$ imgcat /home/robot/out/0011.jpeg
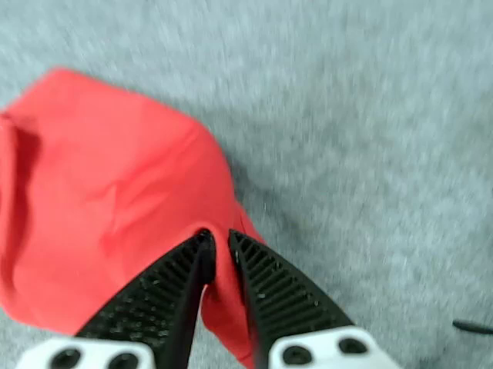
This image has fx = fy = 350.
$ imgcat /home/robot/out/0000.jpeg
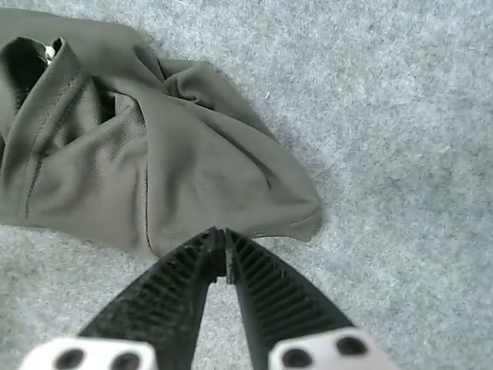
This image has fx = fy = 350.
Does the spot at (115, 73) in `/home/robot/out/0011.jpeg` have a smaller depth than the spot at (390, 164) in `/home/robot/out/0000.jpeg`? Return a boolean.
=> False
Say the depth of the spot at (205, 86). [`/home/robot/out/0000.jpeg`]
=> About 18.6cm.
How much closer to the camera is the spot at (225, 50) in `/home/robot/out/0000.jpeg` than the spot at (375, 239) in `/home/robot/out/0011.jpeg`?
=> 11.7cm.
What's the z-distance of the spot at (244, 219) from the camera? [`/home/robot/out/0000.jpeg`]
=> About 18.5cm.
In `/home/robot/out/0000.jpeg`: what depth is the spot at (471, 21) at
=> About 18.7cm.
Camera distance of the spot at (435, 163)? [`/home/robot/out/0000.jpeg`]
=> About 20.2cm.
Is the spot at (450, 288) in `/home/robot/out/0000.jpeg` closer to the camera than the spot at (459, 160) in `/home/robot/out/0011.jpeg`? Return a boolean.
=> True
